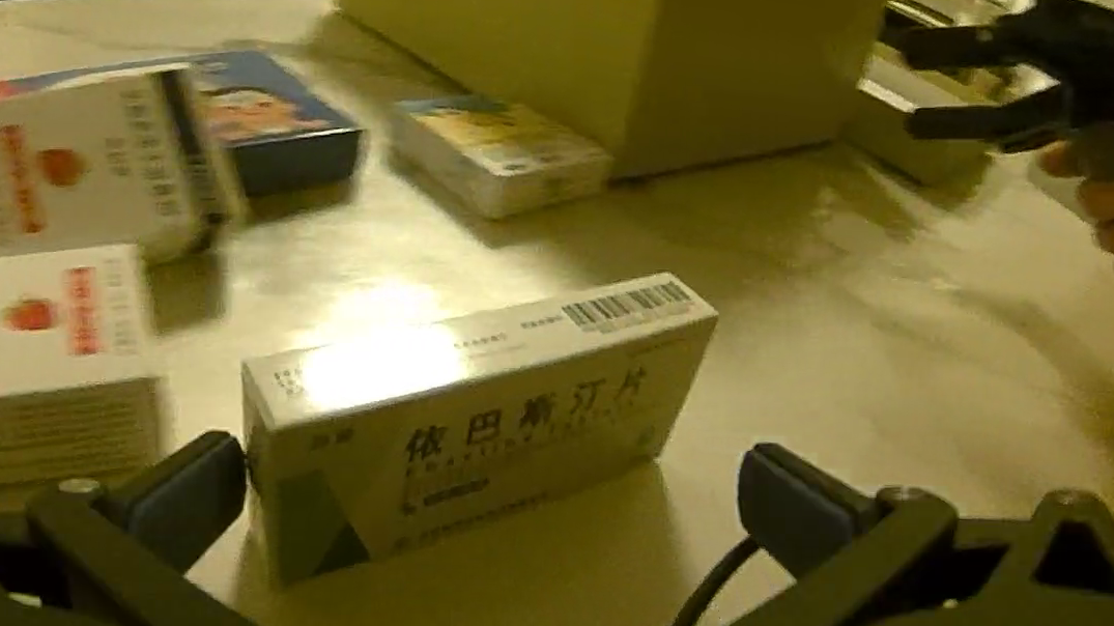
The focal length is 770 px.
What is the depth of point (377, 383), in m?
0.138
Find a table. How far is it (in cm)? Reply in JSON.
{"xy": [849, 305], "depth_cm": 30.1}
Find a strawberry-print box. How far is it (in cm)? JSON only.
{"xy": [1, 348], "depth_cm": 14.8}
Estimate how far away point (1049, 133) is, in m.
0.295
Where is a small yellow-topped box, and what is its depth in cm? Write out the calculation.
Location: (496, 151)
Opposite edges: (392, 107), (578, 199)
Apparent span = sqrt((578 - 392)**2 + (199 - 107)**2) = 208 px
Actual span ~ 9.0 cm
Distance = focal length * actual span / apparent span = 770 * 9.0 / 208 = 33.3 cm
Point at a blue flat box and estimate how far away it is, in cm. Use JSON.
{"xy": [291, 130], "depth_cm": 28.7}
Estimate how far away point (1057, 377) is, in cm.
28.3
